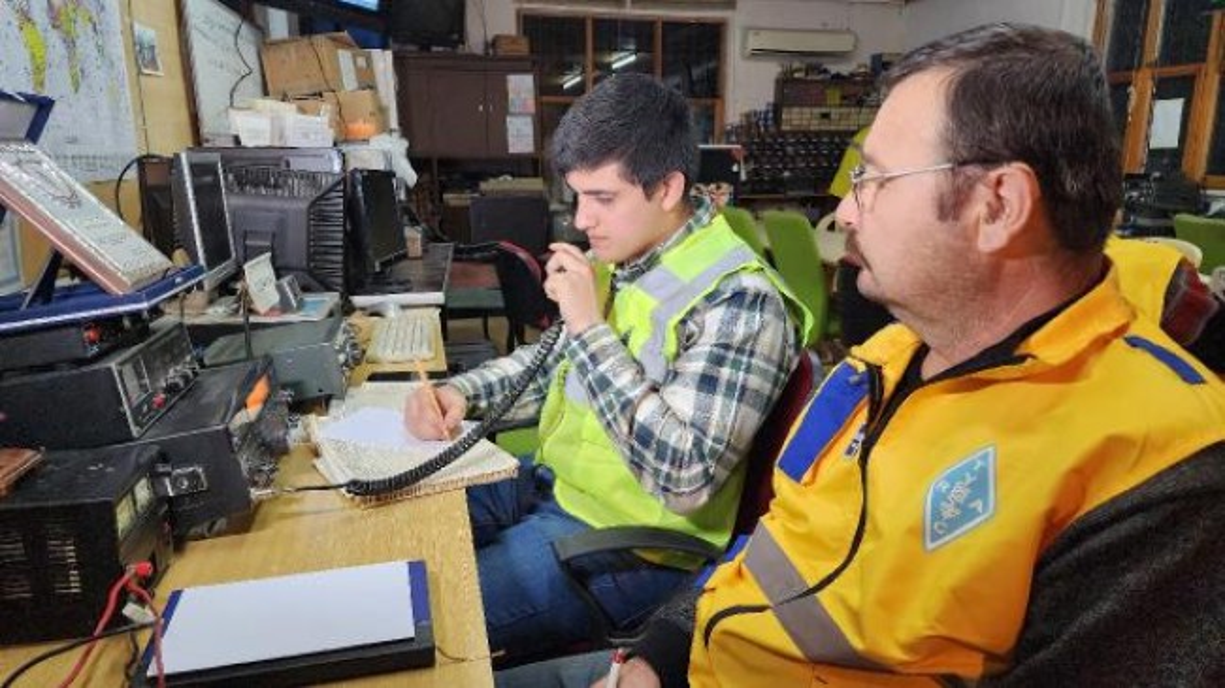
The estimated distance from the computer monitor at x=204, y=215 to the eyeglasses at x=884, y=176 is 1440 millimetres.
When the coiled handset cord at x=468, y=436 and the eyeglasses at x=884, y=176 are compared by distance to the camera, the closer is the eyeglasses.
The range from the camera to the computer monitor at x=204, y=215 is 1858 millimetres.
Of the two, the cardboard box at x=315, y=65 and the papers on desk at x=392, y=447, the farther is the cardboard box.
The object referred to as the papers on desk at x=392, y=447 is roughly 304 millimetres long.
